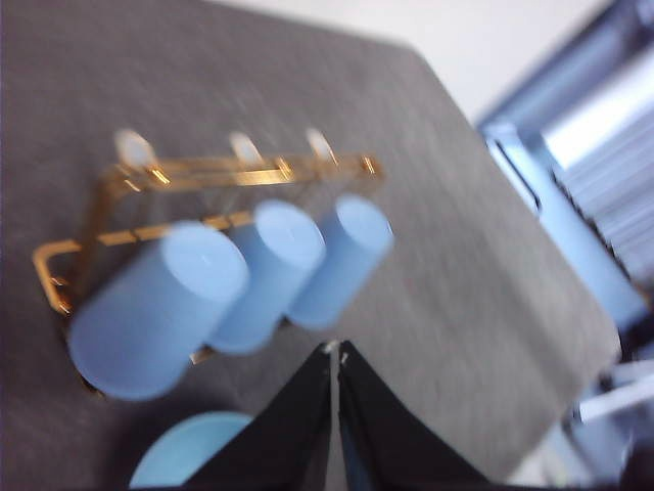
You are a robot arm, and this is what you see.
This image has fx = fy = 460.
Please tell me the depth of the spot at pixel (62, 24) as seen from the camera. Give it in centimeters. 52.2 centimeters
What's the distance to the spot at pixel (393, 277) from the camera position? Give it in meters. 0.604 meters
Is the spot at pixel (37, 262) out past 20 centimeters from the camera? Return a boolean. True
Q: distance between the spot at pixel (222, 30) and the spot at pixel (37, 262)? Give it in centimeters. 46.7 centimeters
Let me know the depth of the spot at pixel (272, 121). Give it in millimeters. 639 millimeters
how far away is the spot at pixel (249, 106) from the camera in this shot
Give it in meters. 0.628 meters
